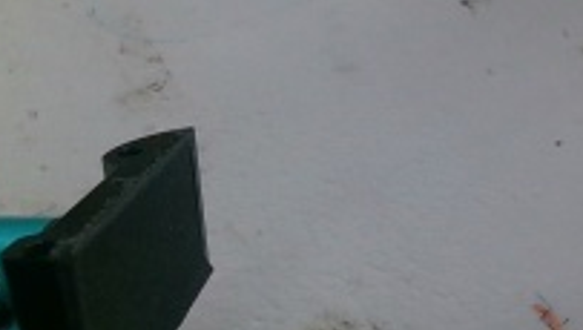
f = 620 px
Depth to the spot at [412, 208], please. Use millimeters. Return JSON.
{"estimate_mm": 157}

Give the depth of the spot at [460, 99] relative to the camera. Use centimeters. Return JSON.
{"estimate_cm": 18.7}

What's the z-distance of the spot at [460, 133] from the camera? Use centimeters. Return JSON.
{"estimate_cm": 17.5}

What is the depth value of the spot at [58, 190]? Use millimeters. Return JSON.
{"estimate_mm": 175}

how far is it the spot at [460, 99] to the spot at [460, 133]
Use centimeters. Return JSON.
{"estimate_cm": 1.7}

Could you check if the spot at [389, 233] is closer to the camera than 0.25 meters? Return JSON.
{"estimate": true}

